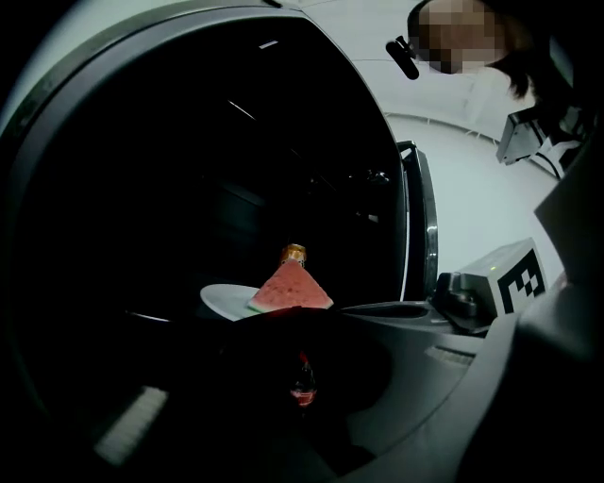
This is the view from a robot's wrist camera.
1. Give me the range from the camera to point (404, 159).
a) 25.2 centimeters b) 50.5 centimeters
a
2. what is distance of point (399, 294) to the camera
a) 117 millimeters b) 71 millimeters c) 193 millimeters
c
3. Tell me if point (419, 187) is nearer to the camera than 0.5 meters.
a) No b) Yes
b
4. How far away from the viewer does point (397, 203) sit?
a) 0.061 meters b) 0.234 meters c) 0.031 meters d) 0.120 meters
b
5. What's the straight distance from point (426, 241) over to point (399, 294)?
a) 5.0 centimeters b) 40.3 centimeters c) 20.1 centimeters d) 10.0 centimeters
d
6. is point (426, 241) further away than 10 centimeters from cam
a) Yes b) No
a
